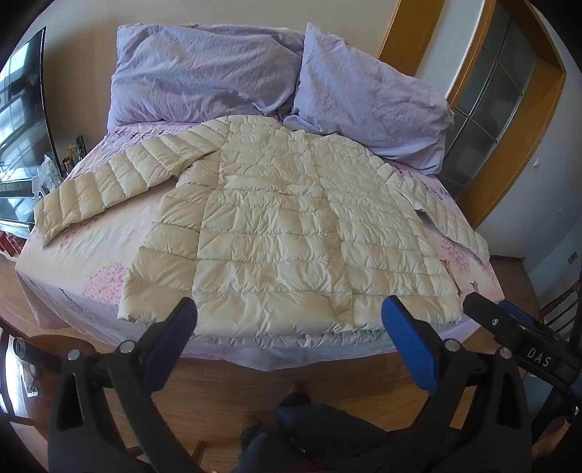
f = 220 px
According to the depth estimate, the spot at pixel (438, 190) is 67.7 cm from the camera.
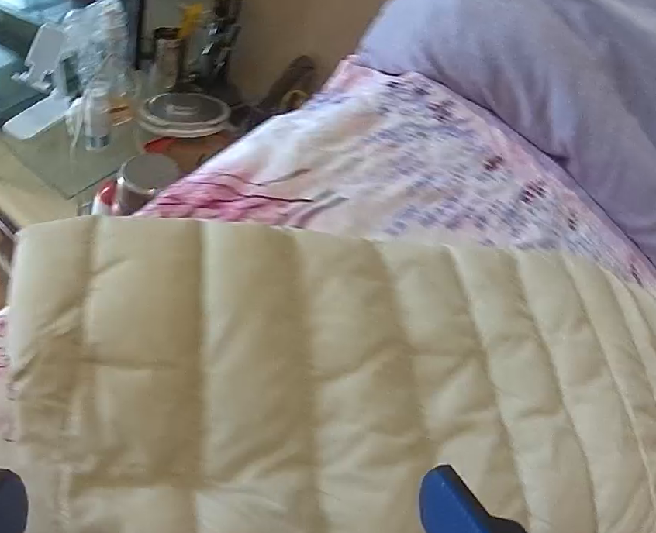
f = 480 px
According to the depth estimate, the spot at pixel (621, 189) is 37.0 cm from the camera.
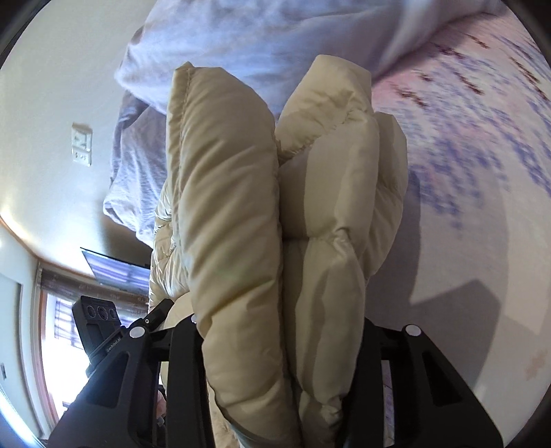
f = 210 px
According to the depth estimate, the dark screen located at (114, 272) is 226.8 cm from the camera.
